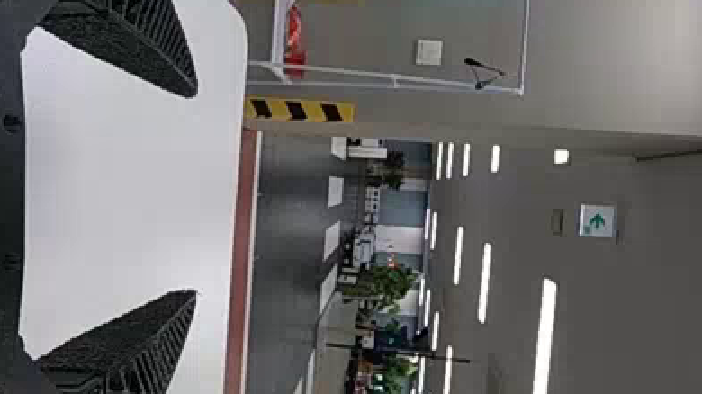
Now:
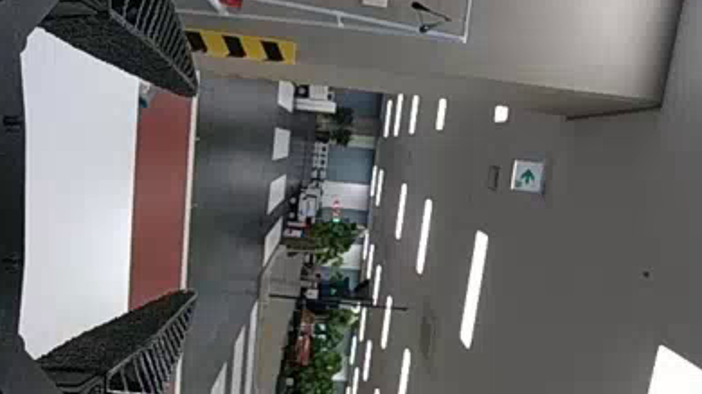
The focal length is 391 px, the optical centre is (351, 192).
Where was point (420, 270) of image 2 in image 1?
[482, 319]
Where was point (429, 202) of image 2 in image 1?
[488, 247]
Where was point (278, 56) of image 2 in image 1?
[336, 117]
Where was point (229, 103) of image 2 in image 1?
[288, 157]
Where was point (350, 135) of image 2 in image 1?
[401, 179]
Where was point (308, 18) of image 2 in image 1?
[365, 81]
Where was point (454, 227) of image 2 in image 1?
[518, 273]
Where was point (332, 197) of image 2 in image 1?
[385, 241]
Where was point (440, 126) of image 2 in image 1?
[495, 169]
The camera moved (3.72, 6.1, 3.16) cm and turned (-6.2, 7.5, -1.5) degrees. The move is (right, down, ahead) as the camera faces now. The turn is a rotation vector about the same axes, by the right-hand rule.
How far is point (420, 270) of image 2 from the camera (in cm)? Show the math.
In image 1: (482, 319)
Lens distortion: small
Without the rotation = (482, 319) rotated by (6.2, -7.5, 1.5) degrees = (422, 273)
Shift in y = 273 − 270 = 3 px, too small to triangulate
Depth by eye ≈ 635.0 cm
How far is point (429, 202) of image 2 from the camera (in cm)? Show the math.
In image 1: (488, 247)
Lens distortion: small
Without the rotation = (488, 247) rotated by (6.2, -7.5, 1.5) degrees = (431, 206)
Shift in y = 206 − 202 = 4 px, too small to triangulate
Depth by eye ≈ 638.4 cm
